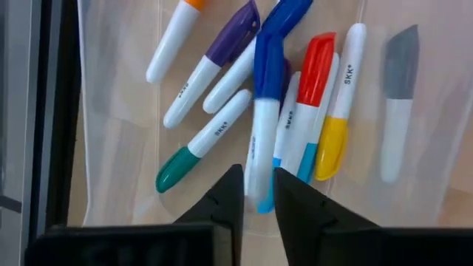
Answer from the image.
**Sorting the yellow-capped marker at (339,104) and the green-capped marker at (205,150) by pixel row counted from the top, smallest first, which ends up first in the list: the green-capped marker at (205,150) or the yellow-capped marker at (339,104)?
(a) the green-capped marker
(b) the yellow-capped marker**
(b)

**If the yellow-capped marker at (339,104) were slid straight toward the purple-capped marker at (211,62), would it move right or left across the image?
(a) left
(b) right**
(a)

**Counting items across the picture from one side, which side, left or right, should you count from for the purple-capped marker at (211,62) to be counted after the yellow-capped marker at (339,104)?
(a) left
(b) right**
(b)

